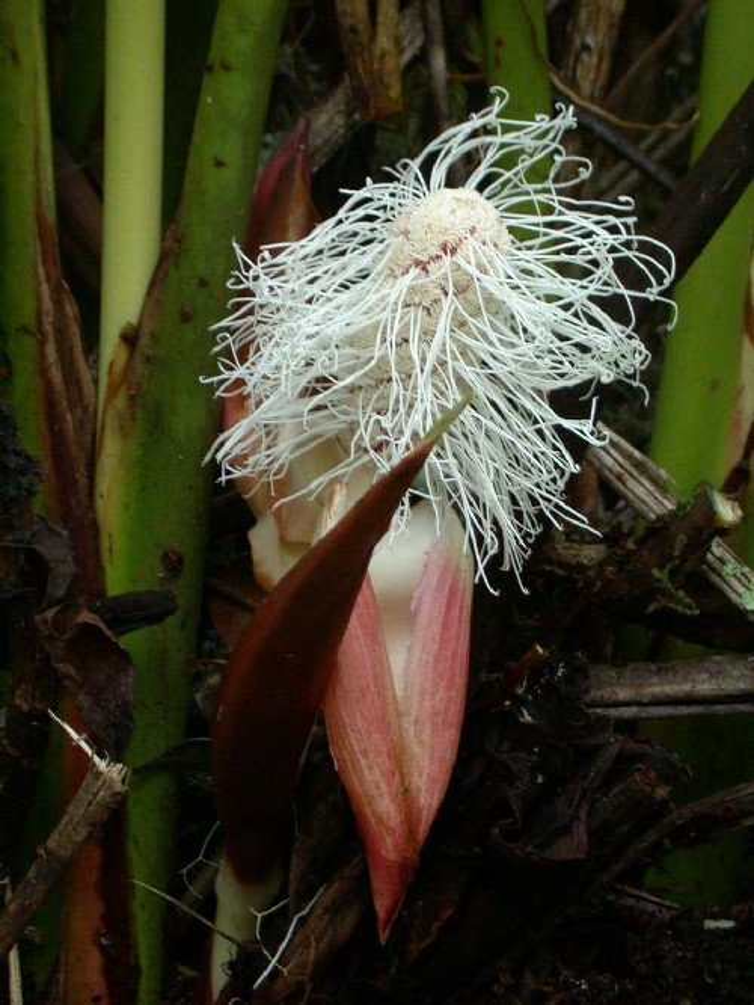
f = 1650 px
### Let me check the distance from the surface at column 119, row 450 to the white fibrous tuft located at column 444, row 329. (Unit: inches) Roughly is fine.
approx 4in

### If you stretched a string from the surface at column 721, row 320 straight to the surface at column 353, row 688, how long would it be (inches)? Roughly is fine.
Roughly 6in in a straight line.

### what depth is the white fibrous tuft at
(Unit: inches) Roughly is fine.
Looks like 16in.

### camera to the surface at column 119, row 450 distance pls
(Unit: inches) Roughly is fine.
Roughly 17in.

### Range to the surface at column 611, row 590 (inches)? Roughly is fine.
Roughly 17in from the viewpoint.

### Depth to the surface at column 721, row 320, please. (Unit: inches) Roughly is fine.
It's roughly 18in from the lens.

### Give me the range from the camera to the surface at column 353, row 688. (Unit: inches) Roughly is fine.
The depth is 15in.

